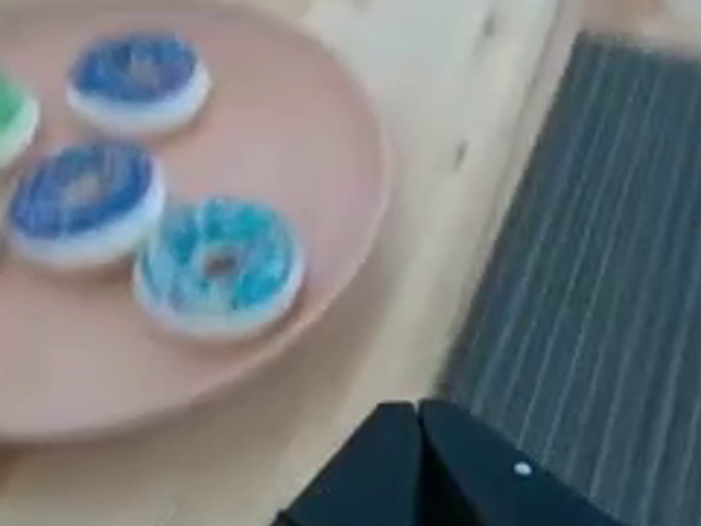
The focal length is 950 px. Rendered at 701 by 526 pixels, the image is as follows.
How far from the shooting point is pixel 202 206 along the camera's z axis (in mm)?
284

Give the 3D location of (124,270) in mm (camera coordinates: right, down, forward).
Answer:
(-69, 2, 289)

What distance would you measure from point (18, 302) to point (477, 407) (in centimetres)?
13.8

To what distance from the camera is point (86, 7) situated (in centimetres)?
35.4

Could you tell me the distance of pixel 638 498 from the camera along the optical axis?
0.803ft

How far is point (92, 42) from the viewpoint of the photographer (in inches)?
13.89

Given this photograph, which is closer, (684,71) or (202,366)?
(202,366)

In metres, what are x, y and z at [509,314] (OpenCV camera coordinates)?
(0.048, 0.015, 0.285)

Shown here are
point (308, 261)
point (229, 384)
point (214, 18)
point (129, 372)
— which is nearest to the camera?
point (229, 384)

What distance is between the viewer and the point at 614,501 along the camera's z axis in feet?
0.80

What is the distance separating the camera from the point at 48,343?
26.9 centimetres

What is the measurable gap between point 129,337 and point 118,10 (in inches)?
5.73

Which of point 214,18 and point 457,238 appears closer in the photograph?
point 457,238

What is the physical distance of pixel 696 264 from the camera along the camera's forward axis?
299mm

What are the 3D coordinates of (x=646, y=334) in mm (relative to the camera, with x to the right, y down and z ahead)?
(87, 21, 280)

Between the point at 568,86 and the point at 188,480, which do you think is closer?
the point at 188,480

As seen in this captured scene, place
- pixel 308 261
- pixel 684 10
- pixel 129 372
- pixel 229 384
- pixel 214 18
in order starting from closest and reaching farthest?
pixel 229 384
pixel 129 372
pixel 308 261
pixel 214 18
pixel 684 10

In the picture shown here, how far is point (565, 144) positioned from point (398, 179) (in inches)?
2.43

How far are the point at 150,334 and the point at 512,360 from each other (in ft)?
0.34

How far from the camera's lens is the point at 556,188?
0.32 m

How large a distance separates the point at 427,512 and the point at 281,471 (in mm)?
169

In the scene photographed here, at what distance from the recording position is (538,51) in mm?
373

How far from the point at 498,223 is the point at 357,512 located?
242mm
